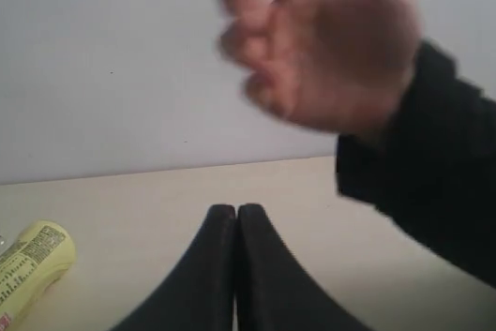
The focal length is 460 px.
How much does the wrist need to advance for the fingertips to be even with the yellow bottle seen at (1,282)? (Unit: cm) roughly 23 cm
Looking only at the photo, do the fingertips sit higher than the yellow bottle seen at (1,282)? yes
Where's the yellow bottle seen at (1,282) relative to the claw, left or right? left
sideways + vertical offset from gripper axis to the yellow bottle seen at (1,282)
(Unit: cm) left by 20 cm / down by 21 cm
